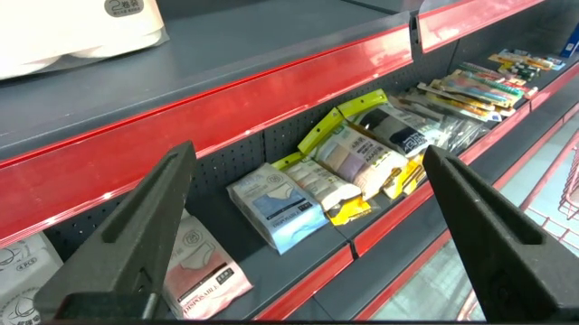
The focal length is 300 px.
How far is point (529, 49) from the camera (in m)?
1.284
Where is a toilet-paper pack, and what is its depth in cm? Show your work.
Pixel: (280, 208)
Edges: (253, 225), (299, 186)
Span in pixels = sqrt((299 - 253)**2 + (225 - 186)**2) = 60 px
True span ~ 13.0 cm
Distance = focal length * true span / span in pixels = 300 * 13.0 / 60 = 65.0 cm
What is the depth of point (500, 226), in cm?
8.5
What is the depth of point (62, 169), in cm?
17.4
